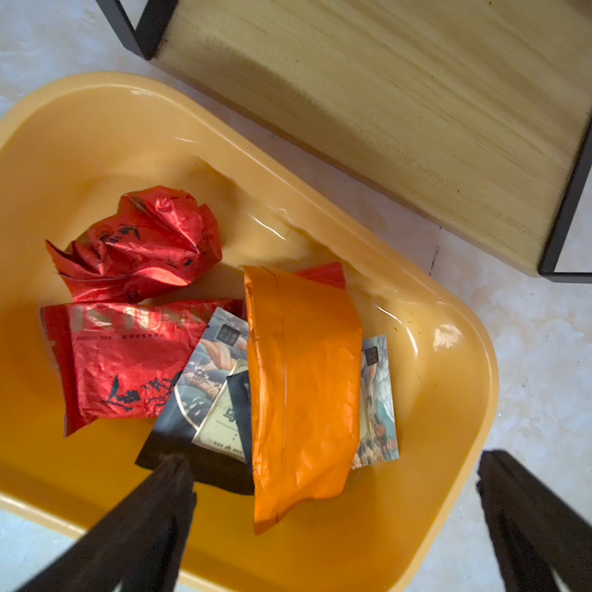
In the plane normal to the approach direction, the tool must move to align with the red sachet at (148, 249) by 8.6 cm left and 3.6 cm up.
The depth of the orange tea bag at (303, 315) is 16.4 cm.
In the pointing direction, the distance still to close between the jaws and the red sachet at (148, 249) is 8.1 cm.
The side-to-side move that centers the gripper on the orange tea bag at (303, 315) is 1.6 cm left.
